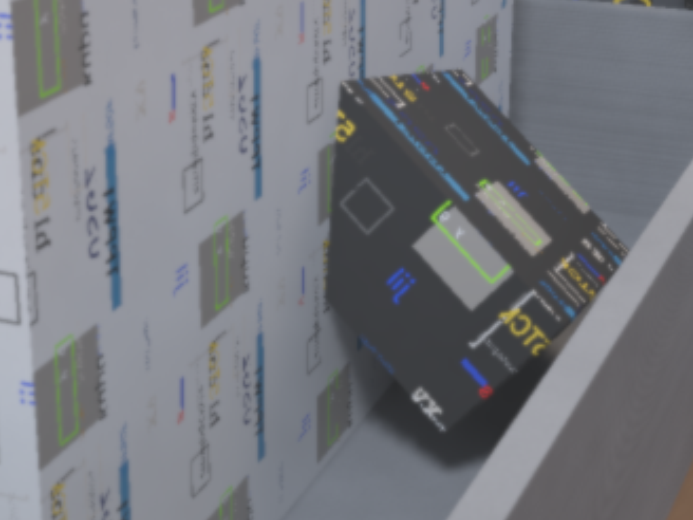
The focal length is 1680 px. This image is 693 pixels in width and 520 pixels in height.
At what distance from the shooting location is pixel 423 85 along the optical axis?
0.43 meters

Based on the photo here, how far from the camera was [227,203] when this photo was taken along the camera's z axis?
1.102 feet

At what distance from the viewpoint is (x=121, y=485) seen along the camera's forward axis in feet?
1.02

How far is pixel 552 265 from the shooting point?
0.41 m

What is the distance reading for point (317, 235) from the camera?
0.39 m

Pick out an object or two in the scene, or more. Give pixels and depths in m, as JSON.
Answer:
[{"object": "box", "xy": [91, 62], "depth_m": 0.276}]

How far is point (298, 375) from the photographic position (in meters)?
0.39
